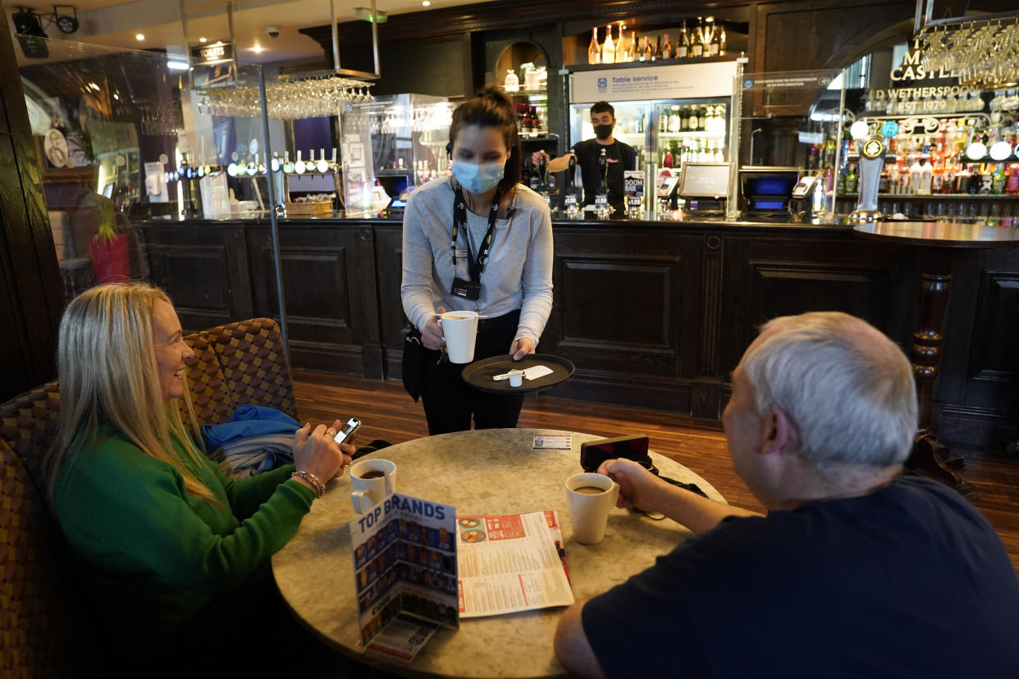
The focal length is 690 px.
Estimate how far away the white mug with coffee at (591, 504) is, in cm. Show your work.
Endpoints: (591, 473), (591, 545)
True span ≈ 12.8 cm
Apparent span = 545 - 473 = 72 px
Distance from the camera = focal length · true span / apparent span = 690 · 12.8 / 72 = 122.7 cm
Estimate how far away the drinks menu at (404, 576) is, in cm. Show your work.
Endpoints: (400, 493), (407, 661)
True span ≈ 24.0 cm
Apparent span = √((407 - 400)² + (661 - 493)²) = 168 px
Distance from the camera = focal length · true span / apparent span = 690 · 24.0 / 168 = 98.6 cm
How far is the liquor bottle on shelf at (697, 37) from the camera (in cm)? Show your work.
Endpoints: (698, 17), (697, 56)
True span ≈ 37.8 cm
Apparent span = √((698 - 697)² + (56 - 17)²) = 39 px
Distance from the camera = focal length · true span / apparent span = 690 · 37.8 / 39 = 668.8 cm
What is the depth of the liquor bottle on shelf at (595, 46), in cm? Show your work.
Endpoints: (594, 27), (594, 64)
True span ≈ 37.1 cm
Apparent span = 64 - 27 = 37 px
Distance from the camera = focal length · true span / apparent span = 690 · 37.1 / 37 = 691.9 cm
